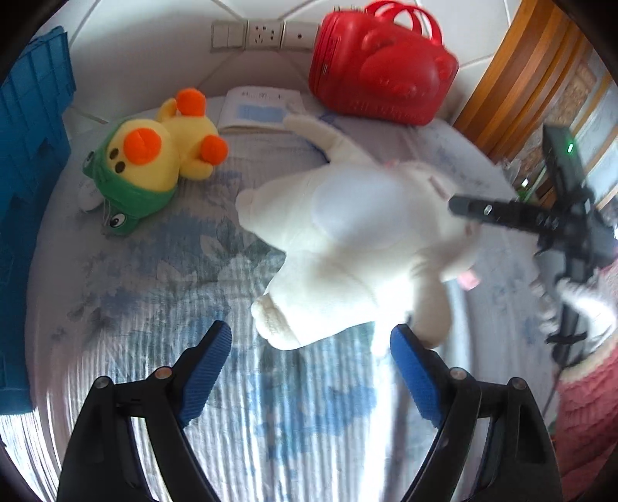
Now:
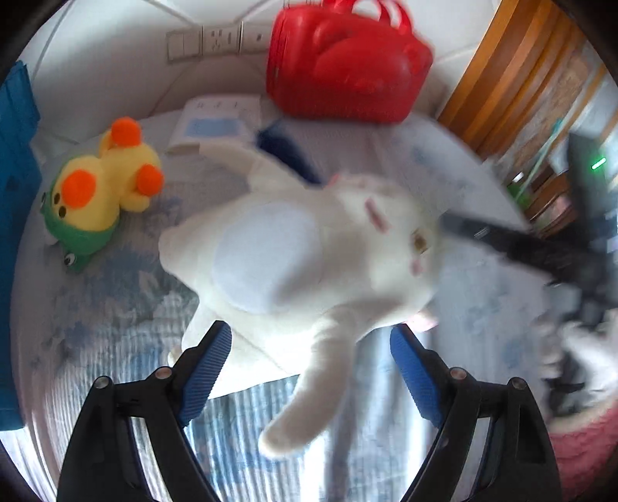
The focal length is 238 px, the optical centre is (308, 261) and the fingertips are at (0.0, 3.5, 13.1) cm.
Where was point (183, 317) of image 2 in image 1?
[252, 279]
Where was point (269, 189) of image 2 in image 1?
[352, 160]
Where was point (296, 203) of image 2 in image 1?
[382, 171]
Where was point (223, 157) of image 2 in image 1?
[304, 131]
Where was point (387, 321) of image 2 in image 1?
[451, 270]
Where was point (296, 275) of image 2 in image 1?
[393, 224]
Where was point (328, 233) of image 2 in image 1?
[409, 196]
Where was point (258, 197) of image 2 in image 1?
[346, 165]
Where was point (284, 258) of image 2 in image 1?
[382, 210]
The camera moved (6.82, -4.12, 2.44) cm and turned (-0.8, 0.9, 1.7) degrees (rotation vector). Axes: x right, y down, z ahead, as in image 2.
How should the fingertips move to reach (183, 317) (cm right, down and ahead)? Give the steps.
In image 1: (252, 279)
Lens distortion: too large to triangulate
Estimated depth ≈ 21.6 cm
Right of the camera ≈ -12.9 cm
Down from the camera ≈ 5.8 cm
From the fingertips = (right, down, depth) − fingertips = (-12.9, 5.8, 21.6) − (0.0, 3.5, 13.1) = (-12.9, 2.3, 8.5) cm
Between the fingers? no
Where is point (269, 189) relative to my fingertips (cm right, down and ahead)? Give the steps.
In image 1: (352, 160)
Lens distortion: too large to triangulate
Estimated depth ≈ 18.3 cm
Right of the camera ≈ -3.2 cm
Down from the camera ≈ -5.8 cm
From the fingertips = (right, down, depth) − fingertips = (-3.2, -5.8, 18.3) − (0.0, 3.5, 13.1) = (-3.2, -9.3, 5.2) cm
Between the fingers? no
